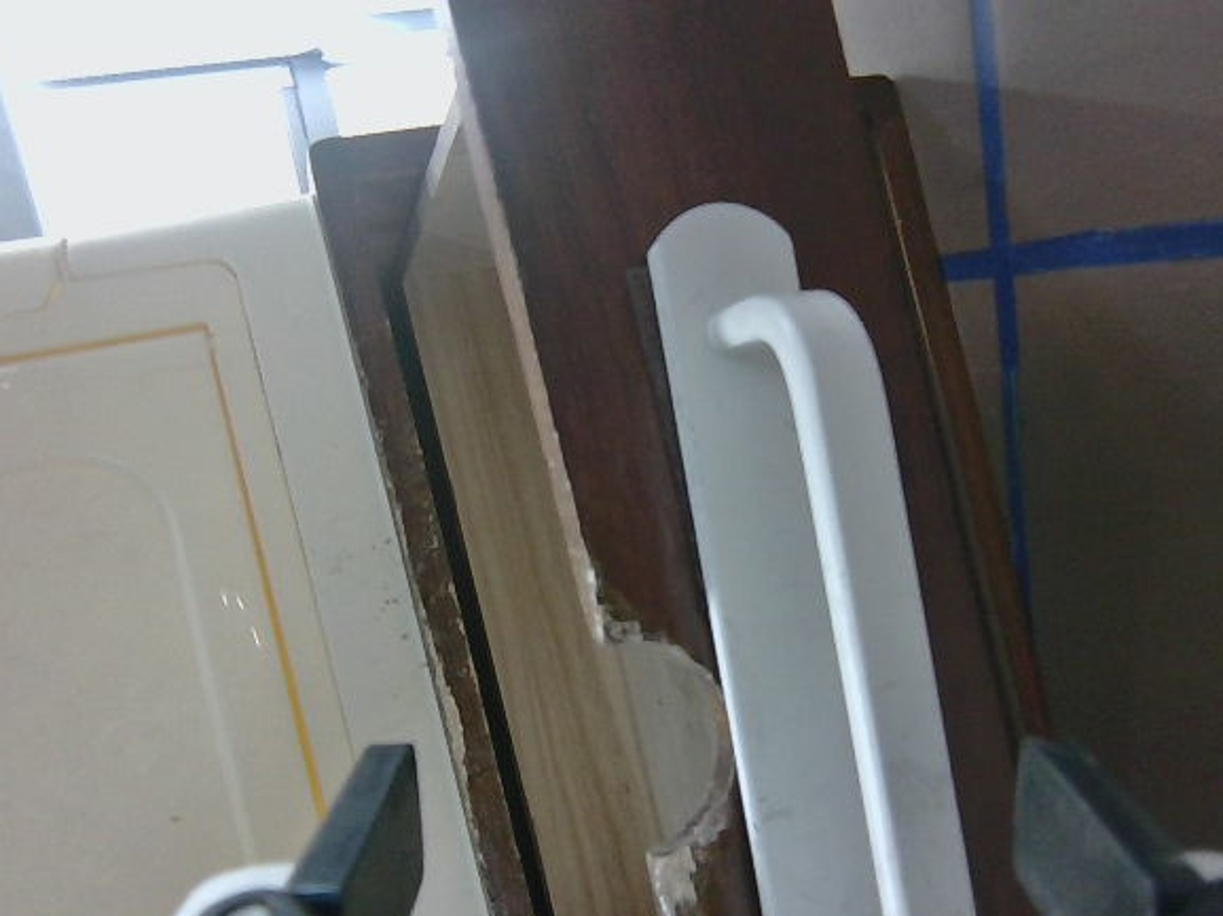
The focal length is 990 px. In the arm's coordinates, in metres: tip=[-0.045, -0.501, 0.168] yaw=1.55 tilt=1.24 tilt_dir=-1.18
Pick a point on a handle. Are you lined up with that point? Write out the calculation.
Handle: at (815, 633)
Going straight down, the gripper lands at: (714, 744)
Error right in the picture ≈ 0.003 m
Error up in the picture ≈ 0.021 m
Picture right, in the arm's axes = (cos(yaw), sin(yaw)) = (cos(1.55), sin(1.55)) = (0.021, 1.000)
Picture up, in the arm's axes = (-sin(yaw), cos(yaw)) = (-1.000, 0.021)
Move = error right · picture right + error up · picture up = 0.003 · (0.021, 1.000) + 0.021 · (-1.000, 0.021) = (-0.021, 0.003) m
Goal = tip + move = (-0.045, -0.501) + (-0.021, 0.003) = (-0.066, -0.498) m
Distance to move = √((-0.021)² + 0.003²) = 0.021 m
Lined up (within 0.02 m)? 0.021 ≥ 0.02, so no
